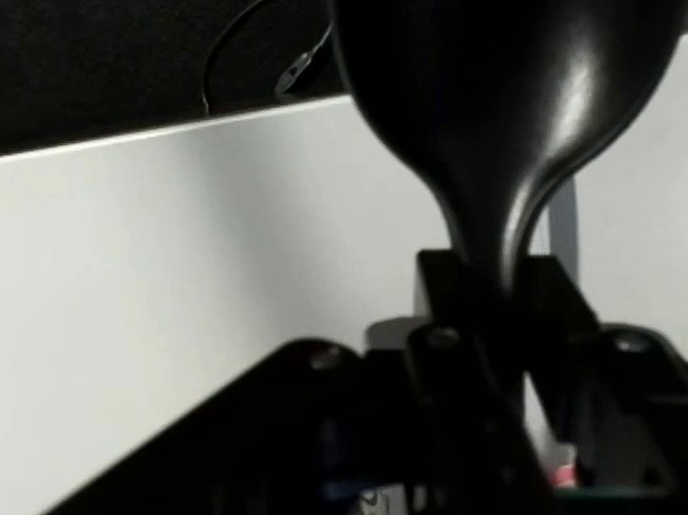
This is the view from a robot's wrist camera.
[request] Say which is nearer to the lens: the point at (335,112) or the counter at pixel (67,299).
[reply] The point at (335,112), by the look of it.
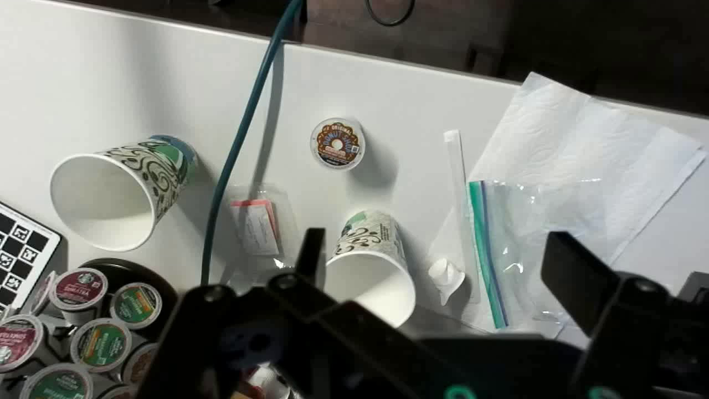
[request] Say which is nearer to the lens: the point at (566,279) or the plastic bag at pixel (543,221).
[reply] The point at (566,279), by the look of it.
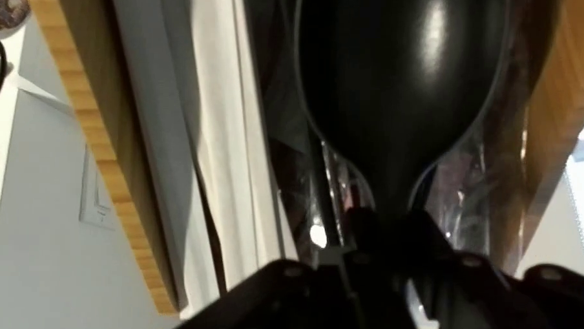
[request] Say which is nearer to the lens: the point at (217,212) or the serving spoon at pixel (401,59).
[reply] The serving spoon at pixel (401,59), by the look of it.
